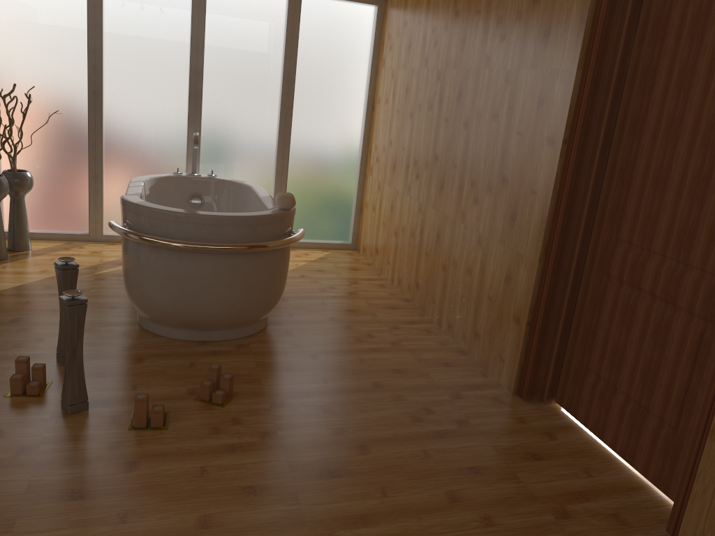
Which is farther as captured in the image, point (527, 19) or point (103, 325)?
point (103, 325)

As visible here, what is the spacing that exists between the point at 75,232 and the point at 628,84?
3.90 meters

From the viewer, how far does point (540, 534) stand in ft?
6.56

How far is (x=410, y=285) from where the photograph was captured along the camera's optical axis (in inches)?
164

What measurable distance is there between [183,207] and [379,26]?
2.06m

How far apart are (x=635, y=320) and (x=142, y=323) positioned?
2.35 m

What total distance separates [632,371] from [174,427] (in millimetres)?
1789

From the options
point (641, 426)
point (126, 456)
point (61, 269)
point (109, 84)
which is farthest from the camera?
point (109, 84)

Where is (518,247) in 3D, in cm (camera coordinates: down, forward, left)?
(-10, 293, -76)

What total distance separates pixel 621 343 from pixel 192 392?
1786mm

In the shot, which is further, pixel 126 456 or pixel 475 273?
pixel 475 273

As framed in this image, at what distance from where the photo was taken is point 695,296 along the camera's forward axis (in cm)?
215

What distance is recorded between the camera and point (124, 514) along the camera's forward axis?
1.88 m

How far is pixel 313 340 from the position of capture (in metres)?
3.32

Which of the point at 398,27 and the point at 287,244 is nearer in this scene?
the point at 287,244

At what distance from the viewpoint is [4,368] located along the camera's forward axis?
104 inches

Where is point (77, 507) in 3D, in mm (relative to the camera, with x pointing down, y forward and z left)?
(728, 1880, 849)

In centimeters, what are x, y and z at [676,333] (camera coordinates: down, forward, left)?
(24, 223, -115)

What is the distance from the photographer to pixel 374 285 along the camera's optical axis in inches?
172

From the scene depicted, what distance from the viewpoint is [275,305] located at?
3291 mm

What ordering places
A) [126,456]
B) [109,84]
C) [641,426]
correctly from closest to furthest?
[126,456]
[641,426]
[109,84]

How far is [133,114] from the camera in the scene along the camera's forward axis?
4532 mm

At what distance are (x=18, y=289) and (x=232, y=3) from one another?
2.48 metres
